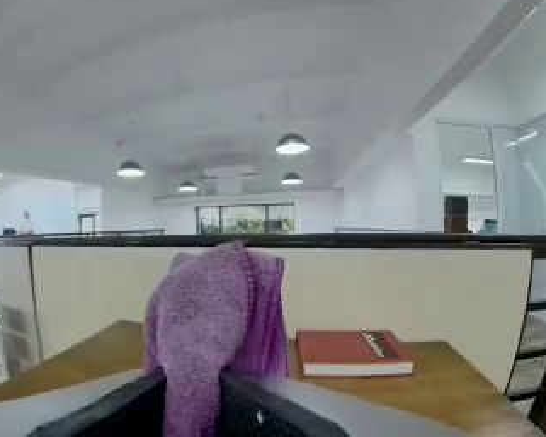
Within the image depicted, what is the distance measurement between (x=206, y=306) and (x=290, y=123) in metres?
5.589

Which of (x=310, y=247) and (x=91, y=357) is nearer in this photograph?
(x=91, y=357)

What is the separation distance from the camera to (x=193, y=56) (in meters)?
3.374

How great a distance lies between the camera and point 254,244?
70.9cm

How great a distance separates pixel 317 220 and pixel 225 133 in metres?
2.855

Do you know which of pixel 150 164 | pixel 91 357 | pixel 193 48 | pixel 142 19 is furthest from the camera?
pixel 150 164

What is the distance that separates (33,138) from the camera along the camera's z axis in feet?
11.391

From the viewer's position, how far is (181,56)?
10.917 ft

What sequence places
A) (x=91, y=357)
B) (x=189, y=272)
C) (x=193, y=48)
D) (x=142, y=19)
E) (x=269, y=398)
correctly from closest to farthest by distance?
(x=269, y=398)
(x=189, y=272)
(x=91, y=357)
(x=142, y=19)
(x=193, y=48)

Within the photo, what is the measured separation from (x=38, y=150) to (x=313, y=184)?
6.232m

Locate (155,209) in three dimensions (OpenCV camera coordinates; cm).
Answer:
(-304.7, -26.9, 627.6)

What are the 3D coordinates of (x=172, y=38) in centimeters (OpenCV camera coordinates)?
(-119.2, -250.5, 297.2)

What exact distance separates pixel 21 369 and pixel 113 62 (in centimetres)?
409.2

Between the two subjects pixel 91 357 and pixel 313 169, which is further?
pixel 313 169

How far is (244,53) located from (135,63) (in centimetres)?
163.3

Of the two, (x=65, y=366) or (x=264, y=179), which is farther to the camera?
(x=264, y=179)

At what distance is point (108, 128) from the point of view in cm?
461.5

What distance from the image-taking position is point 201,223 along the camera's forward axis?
21.490 feet

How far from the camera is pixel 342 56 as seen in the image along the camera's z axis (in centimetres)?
365.4

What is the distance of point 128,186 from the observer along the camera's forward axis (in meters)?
5.847

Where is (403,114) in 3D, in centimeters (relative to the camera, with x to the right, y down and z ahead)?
(148.9, -114.0, 282.9)

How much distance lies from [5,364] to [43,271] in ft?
1.528

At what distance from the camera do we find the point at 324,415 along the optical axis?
67mm
